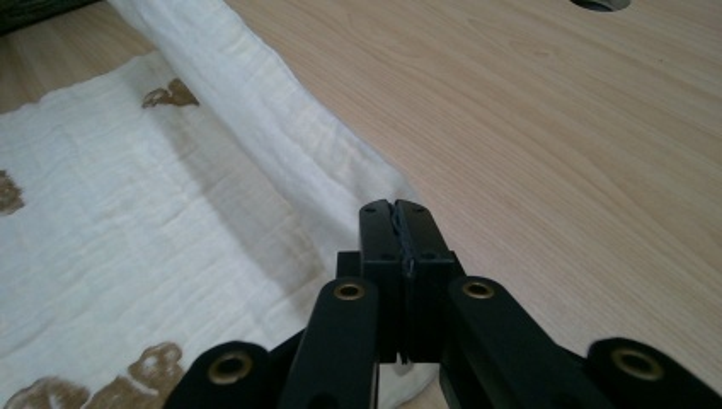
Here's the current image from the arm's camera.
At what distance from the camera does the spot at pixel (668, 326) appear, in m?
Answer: Approximately 0.154 m
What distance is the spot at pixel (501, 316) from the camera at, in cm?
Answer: Approximately 6.2 cm
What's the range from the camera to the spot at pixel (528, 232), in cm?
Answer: Approximately 18.0 cm
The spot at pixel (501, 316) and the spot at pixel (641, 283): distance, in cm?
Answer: Approximately 14.6 cm
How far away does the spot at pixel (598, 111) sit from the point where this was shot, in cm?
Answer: Approximately 22.4 cm
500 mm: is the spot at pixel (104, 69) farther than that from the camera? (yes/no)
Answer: No
